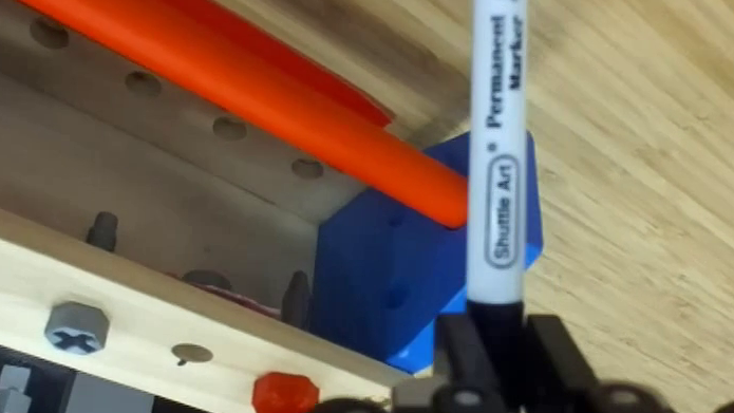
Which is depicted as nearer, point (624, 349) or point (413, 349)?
point (413, 349)

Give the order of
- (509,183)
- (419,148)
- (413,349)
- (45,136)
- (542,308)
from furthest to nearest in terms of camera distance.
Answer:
(542,308) > (419,148) > (45,136) > (413,349) > (509,183)

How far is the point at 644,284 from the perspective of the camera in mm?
440

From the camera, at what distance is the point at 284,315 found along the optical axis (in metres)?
0.31

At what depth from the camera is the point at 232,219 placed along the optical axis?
359mm

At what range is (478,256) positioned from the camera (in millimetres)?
169

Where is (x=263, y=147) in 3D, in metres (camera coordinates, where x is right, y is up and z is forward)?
(-0.046, 0.026, 0.349)

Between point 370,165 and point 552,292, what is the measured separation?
8.83 inches

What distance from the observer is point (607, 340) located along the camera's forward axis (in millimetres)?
495

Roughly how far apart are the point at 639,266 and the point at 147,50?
0.981ft

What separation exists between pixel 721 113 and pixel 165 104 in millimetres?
234

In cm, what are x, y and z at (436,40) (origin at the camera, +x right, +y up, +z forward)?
(2.7, 6.4, 31.0)

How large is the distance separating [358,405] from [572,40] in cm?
22.4

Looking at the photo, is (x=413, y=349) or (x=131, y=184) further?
(x=131, y=184)

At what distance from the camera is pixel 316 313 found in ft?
1.16

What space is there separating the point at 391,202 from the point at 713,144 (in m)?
0.14

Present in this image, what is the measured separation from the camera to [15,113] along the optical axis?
31.2 cm

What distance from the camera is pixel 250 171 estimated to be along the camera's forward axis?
14.22 inches

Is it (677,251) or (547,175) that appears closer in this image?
(547,175)

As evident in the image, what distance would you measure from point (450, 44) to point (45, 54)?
0.522 ft

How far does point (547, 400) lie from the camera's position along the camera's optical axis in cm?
14.7

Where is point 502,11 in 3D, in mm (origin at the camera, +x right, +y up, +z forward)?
(27, 39, 160)

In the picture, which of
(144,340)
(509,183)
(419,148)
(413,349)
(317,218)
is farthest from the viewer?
(317,218)
